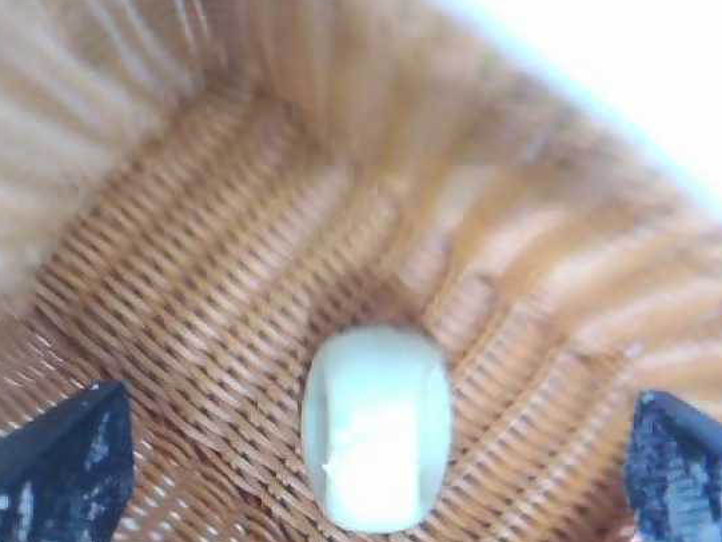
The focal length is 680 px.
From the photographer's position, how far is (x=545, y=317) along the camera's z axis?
224 millimetres

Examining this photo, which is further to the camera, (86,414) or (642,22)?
(642,22)

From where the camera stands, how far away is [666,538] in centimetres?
10.8

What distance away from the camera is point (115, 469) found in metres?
0.115

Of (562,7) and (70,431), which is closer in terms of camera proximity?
(70,431)

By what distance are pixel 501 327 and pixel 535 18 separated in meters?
0.104

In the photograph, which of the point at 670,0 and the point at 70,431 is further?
the point at 670,0

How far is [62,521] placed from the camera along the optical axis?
0.099 metres

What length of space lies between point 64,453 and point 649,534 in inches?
3.64

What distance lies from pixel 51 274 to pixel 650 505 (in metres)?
0.197

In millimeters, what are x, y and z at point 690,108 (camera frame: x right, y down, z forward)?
(109, -54, 224)

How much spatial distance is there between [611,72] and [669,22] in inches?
1.00

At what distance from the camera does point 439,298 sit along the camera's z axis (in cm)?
22.8

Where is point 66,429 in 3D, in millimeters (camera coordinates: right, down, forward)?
(-42, 22, 99)

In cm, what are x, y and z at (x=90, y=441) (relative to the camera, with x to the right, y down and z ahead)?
(-4.1, 2.5, 10.5)

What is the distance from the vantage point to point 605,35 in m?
0.227

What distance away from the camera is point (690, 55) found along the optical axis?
22.5 cm

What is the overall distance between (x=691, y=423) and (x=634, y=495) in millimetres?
23

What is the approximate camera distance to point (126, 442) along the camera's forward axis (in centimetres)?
12.0

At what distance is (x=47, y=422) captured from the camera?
101mm

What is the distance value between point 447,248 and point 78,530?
0.150m
